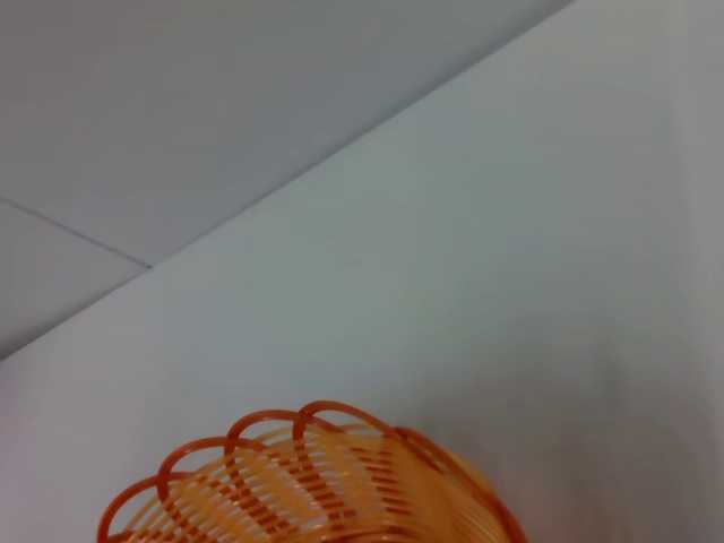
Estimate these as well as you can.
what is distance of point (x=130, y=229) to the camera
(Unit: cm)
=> 48.5
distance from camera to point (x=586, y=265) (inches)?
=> 9.8
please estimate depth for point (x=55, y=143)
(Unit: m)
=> 0.407
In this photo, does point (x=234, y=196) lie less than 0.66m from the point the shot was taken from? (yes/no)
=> yes
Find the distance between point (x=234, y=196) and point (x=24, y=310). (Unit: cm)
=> 28.0
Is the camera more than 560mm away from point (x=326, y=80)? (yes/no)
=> no
